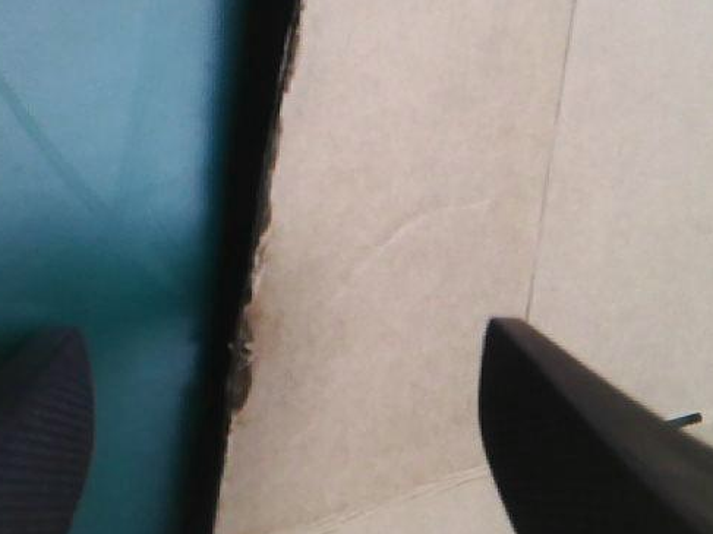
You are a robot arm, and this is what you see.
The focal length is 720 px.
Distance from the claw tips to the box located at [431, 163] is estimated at 82 mm.
